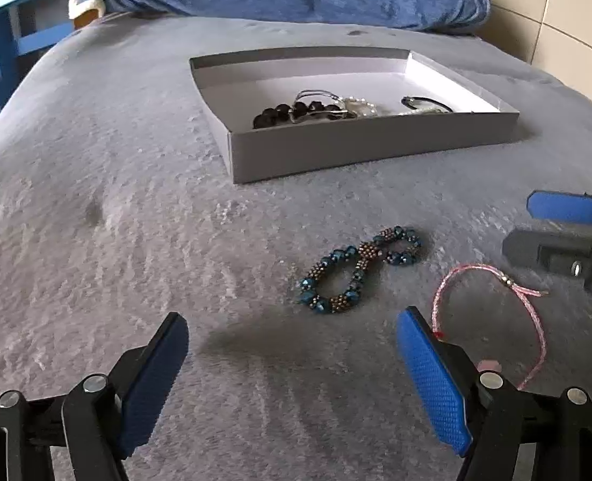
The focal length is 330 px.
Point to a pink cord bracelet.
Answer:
(470,270)

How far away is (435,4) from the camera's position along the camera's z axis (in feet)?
2.596

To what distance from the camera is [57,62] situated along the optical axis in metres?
0.378

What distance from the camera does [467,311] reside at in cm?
14.3

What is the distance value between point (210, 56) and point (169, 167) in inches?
6.42

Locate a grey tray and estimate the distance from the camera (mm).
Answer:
(373, 143), 216 mm

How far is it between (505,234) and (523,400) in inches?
6.04

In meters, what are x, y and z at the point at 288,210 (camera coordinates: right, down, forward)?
(-0.004, -0.017, 0.186)

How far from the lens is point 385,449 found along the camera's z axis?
0.319ft

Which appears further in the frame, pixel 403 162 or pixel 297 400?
pixel 403 162

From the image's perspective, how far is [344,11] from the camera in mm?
824

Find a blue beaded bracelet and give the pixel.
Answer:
[336,302]

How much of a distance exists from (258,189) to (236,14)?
34.03 inches

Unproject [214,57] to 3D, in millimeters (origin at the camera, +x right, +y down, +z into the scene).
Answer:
(-84, -189, 299)

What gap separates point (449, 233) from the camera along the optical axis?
0.181 meters

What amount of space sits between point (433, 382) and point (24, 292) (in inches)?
7.20

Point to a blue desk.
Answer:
[2,47]

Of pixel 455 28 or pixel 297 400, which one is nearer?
pixel 297 400

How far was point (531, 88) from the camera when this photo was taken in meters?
0.509

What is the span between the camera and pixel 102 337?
0.119 meters

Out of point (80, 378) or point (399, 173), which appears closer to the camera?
point (80, 378)
